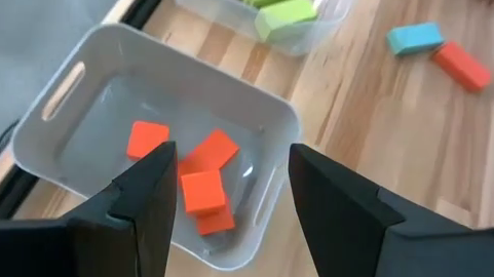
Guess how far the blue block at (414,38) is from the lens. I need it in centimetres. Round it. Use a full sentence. The z-distance from the camera to the blue block at (414,38) is 39 centimetres.
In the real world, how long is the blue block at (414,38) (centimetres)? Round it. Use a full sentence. The length of the blue block at (414,38) is about 6 centimetres.
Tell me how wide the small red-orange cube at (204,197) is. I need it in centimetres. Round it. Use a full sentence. To grasp the small red-orange cube at (204,197), the gripper must open about 3 centimetres.
